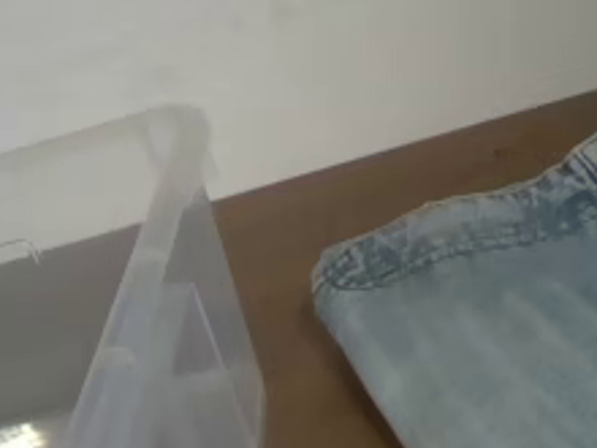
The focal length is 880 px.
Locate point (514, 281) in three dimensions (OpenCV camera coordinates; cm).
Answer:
(9.5, 2.5, 38.0)

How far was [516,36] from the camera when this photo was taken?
59.3cm

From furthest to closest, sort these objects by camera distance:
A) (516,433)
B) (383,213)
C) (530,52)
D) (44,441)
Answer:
1. (530,52)
2. (383,213)
3. (44,441)
4. (516,433)

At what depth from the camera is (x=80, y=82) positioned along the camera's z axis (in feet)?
1.975

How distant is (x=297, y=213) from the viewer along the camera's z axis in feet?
1.909

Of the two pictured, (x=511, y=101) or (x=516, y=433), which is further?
(x=511, y=101)

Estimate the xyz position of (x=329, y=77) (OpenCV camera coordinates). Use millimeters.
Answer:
(23, -100, 604)

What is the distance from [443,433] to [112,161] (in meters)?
0.189

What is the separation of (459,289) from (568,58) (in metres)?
0.286

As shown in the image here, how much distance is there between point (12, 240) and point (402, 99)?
298mm

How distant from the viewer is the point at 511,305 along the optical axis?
0.365 m

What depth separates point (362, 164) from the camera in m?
0.622

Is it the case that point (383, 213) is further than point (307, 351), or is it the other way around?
point (383, 213)

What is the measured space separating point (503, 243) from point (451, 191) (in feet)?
0.476

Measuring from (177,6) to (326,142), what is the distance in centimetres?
13.6

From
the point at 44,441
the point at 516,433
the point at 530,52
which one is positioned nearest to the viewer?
the point at 516,433

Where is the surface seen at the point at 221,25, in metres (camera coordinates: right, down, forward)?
(-0.049, -0.130, 0.586)

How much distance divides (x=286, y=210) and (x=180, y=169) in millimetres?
273

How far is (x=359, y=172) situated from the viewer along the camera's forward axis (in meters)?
0.608

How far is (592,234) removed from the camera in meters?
0.395

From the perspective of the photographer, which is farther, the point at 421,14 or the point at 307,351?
the point at 421,14

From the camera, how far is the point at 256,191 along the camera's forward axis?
2.075 ft

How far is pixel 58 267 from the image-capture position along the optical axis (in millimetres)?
425
